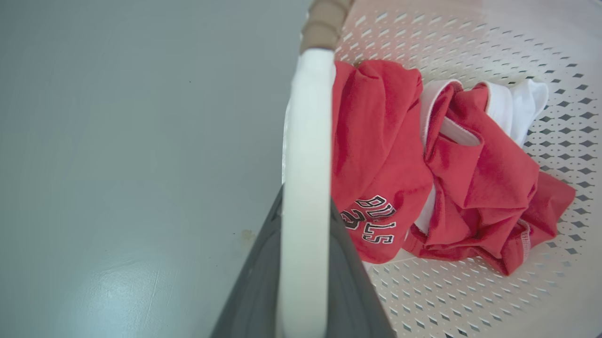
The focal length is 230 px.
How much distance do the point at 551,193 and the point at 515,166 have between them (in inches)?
2.60

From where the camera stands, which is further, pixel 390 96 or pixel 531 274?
pixel 531 274

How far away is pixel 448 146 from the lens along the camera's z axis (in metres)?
0.171

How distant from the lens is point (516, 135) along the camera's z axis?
0.659 feet

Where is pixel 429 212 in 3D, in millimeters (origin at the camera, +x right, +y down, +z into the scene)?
(108, 28, 190)

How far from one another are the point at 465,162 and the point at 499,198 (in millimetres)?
47

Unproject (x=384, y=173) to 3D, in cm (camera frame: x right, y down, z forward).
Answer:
(5.3, -0.3, 14.2)

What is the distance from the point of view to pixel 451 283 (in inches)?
7.83

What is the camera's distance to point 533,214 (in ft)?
0.658

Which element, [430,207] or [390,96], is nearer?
[390,96]

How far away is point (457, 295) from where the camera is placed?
187mm

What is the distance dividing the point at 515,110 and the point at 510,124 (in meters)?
0.019

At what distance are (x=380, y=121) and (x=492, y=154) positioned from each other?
0.112 metres

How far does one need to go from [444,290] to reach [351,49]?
0.206 m

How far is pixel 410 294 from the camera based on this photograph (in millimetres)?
192

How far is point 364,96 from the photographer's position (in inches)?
5.03

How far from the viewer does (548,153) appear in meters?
0.205

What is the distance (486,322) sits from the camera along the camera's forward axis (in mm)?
163

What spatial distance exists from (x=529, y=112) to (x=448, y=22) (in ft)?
0.436

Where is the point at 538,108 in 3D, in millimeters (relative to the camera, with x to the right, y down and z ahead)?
(215, -64, 195)
